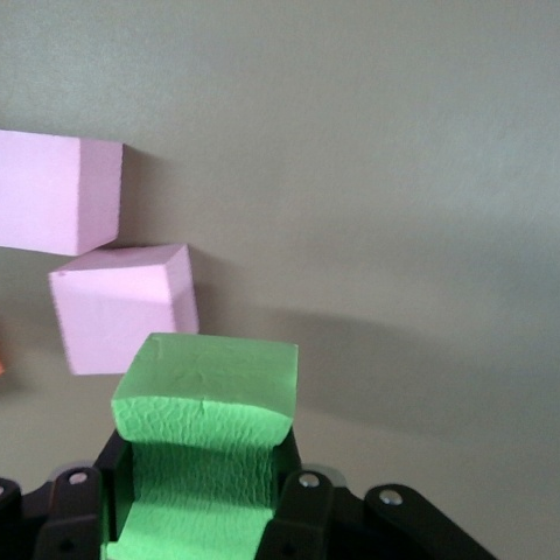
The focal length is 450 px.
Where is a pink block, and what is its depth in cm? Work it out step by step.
Position in the image: (41, 191)
Edge pixels: (32, 249), (44, 135)
Size in pixels = √((44 − 32)² + (249 − 135)²) = 115 px
Real size ≈ 5.8 cm
Distance from the camera = focal length × real size ÷ size in pixels = 450 × 5.8 ÷ 115 = 22.7 cm
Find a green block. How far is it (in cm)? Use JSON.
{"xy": [202, 405], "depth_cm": 13.7}
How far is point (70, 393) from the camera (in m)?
0.33
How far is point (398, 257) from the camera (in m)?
0.28
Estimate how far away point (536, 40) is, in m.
0.24
